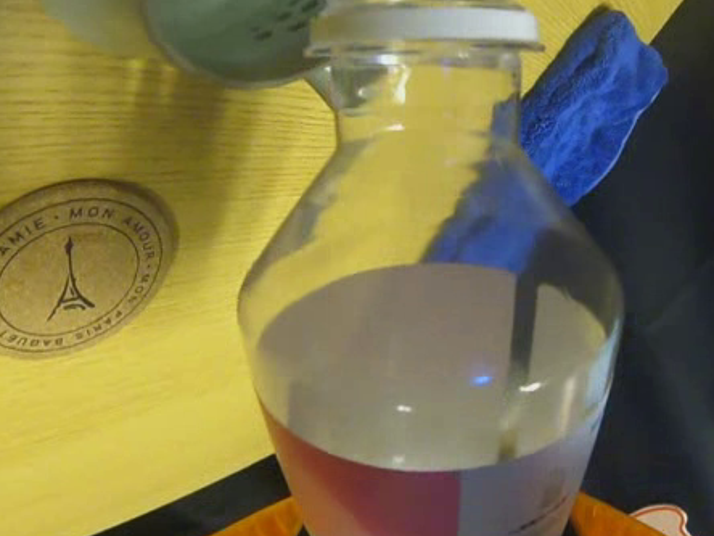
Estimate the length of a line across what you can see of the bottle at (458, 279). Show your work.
Actual span ≈ 5.7 cm
Endpoints: (247, 344), (590, 240)
Span in the image = √((590 - 247)² + (344 - 240)²) = 358 px
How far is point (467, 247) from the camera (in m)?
0.07
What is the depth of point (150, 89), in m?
0.16
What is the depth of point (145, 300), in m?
0.24
